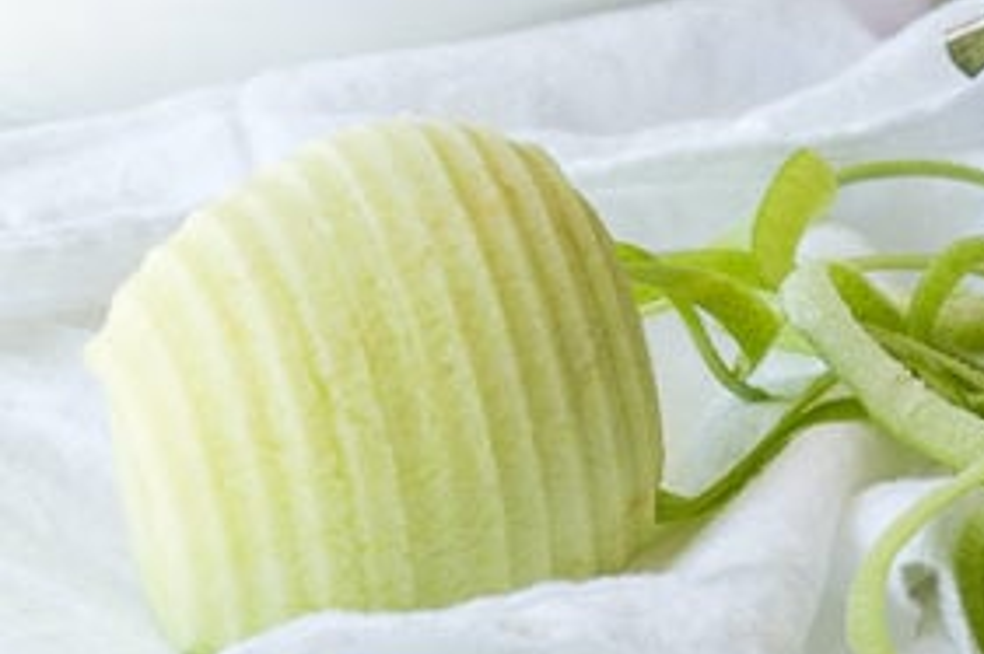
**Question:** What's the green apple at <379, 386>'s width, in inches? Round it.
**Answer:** 3

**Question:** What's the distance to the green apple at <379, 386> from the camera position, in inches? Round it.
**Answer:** 41

